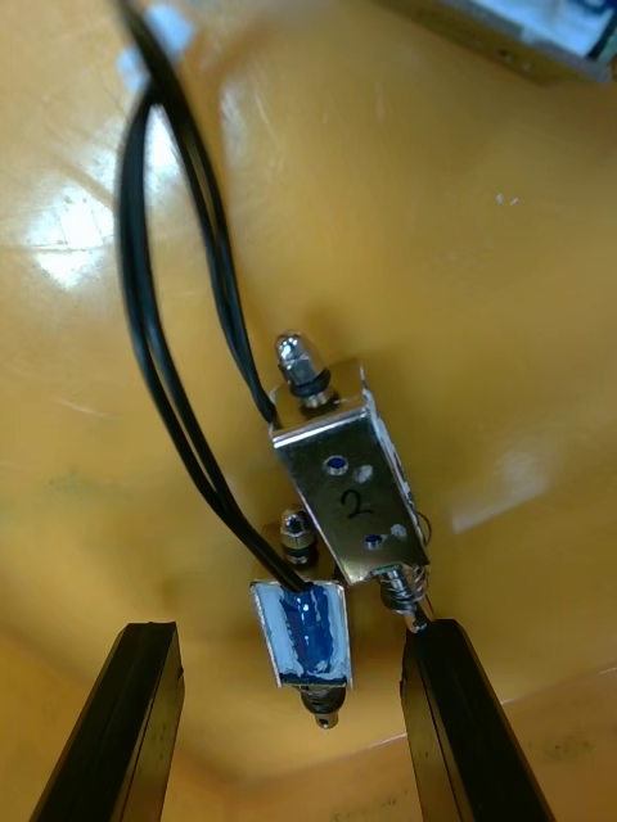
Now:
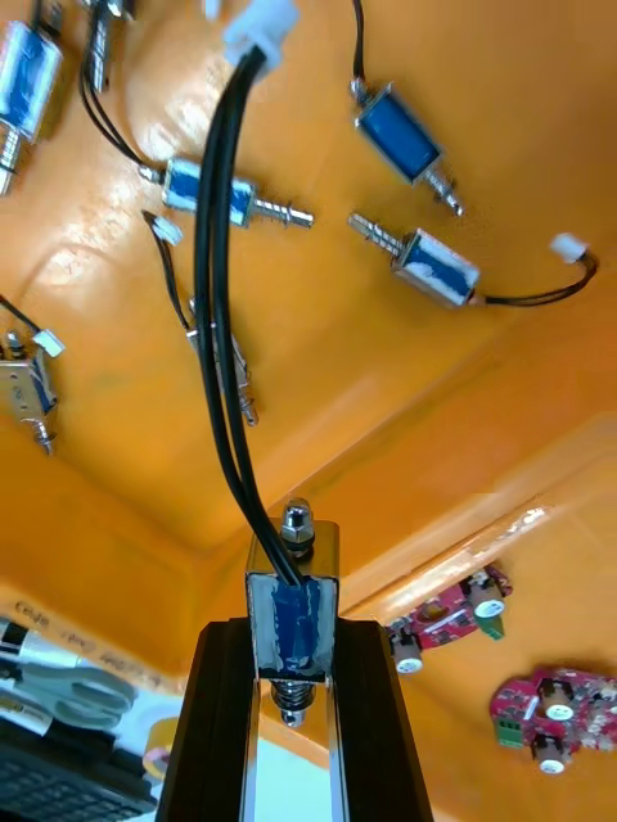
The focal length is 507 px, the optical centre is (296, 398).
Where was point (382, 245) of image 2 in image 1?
out of view
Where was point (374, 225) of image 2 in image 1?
out of view
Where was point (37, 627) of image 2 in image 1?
out of view
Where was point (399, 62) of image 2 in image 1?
out of view
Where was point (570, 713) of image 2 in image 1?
out of view
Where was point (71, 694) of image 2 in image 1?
out of view
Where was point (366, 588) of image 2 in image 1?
out of view
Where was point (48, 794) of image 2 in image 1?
out of view
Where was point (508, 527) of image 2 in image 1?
out of view
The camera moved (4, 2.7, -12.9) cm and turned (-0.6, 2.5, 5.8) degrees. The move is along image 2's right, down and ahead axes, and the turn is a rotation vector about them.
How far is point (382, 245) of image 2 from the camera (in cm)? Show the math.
Match in image 1: out of view, so can't triangulate
Depth by eye ≈ 18.4 cm
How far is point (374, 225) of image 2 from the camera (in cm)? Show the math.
Match in image 1: out of view, so can't triangulate
Depth by eye ≈ 18.1 cm
